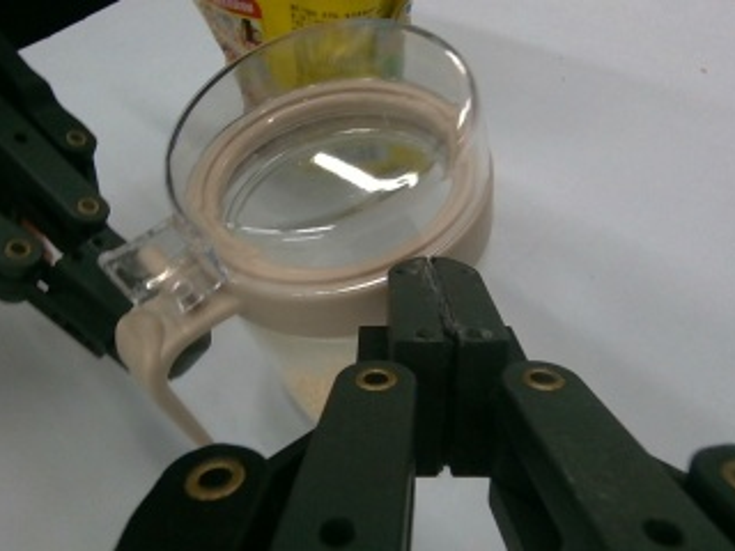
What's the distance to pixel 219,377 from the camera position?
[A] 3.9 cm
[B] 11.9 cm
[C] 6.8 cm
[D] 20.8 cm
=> [D] 20.8 cm
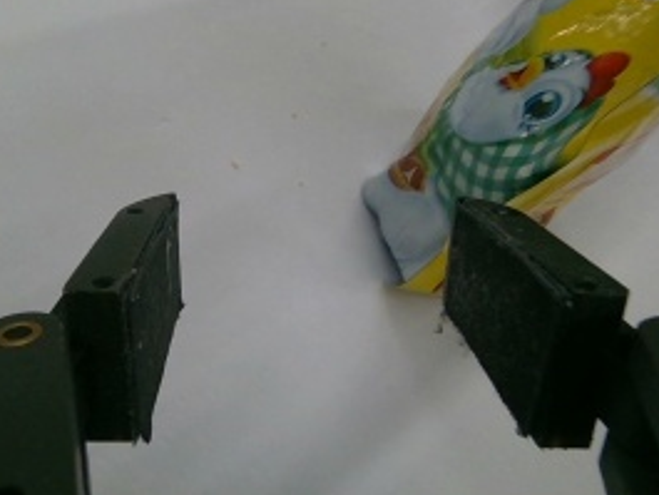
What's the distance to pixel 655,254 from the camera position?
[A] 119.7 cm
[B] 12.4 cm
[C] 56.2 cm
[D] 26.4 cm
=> [D] 26.4 cm
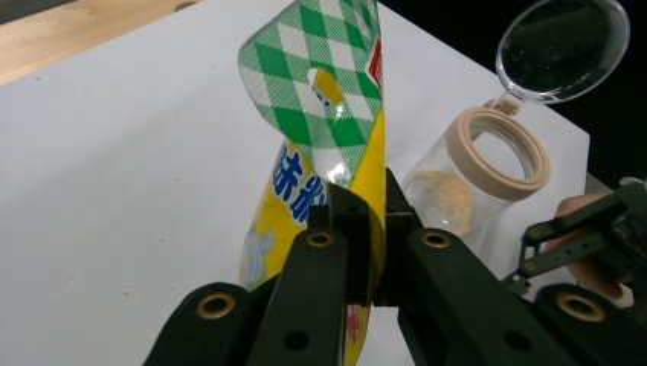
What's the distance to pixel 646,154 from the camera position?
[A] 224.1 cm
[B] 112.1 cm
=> [B] 112.1 cm
